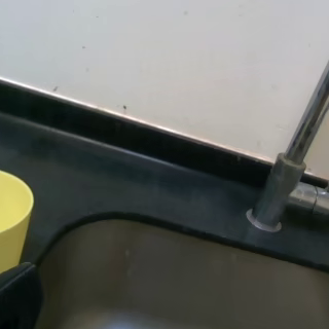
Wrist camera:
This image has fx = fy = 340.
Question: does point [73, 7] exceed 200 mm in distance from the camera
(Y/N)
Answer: Y

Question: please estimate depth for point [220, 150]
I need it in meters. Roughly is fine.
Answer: The depth is 0.47 m.

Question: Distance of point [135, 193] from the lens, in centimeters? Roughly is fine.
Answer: Somewhere near 40 cm.

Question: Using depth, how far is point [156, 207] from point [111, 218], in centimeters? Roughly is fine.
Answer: Best guess: 6 cm.

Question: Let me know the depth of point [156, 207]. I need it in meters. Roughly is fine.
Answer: The depth is 0.39 m.

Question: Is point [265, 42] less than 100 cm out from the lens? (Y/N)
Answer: Y

